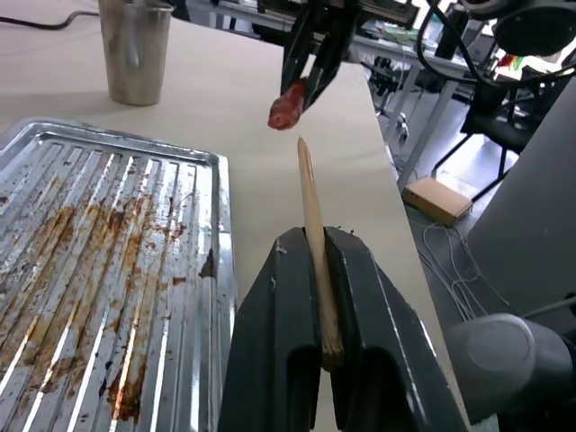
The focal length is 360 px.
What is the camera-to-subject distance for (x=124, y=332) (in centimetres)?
14.6

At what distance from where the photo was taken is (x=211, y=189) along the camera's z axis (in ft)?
0.784

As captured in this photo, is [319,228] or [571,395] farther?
[571,395]

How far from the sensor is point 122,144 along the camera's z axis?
25.4 cm

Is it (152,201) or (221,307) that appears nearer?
(221,307)

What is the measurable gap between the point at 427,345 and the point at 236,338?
0.109 ft

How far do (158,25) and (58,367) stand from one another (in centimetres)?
28.2

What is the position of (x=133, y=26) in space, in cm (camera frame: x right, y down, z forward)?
(-12.8, -16.3, 29.4)

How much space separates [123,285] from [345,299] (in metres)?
0.131

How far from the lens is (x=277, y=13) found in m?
0.245

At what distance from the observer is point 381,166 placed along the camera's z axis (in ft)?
1.154

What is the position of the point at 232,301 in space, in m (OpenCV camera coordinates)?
(-0.025, 0.039, 0.167)

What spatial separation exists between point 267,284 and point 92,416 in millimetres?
96

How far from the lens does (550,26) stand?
28.0 centimetres

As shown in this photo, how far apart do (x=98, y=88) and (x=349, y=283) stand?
14.84 inches

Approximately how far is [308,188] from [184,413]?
0.092m

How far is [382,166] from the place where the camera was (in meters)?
0.355

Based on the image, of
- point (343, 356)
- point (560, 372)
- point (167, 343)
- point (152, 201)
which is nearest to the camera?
point (343, 356)

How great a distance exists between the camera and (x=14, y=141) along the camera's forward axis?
8.59 inches

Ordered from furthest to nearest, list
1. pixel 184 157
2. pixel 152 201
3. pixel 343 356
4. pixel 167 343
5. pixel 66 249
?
pixel 184 157
pixel 152 201
pixel 66 249
pixel 167 343
pixel 343 356

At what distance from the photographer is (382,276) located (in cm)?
7.1

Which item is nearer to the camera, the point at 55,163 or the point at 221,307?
the point at 221,307

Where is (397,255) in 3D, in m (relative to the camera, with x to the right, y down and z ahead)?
(0.076, 0.024, 0.241)
